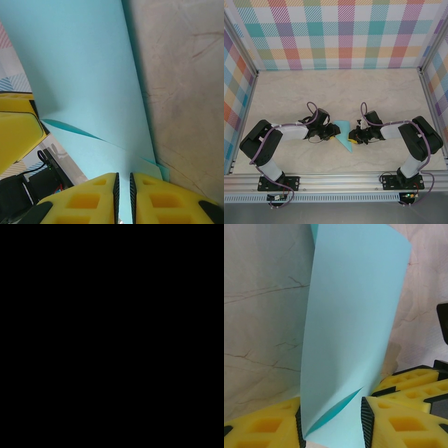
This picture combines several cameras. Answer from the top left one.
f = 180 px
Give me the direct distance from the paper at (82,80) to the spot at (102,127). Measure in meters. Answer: 0.025 metres
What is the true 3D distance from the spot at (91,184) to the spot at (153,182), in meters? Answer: 0.026 metres
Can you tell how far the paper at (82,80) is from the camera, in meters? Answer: 0.085 metres
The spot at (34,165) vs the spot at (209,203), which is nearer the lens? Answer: the spot at (209,203)
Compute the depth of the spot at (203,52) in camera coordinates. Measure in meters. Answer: 0.043 metres
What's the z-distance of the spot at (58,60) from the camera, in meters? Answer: 0.093 metres
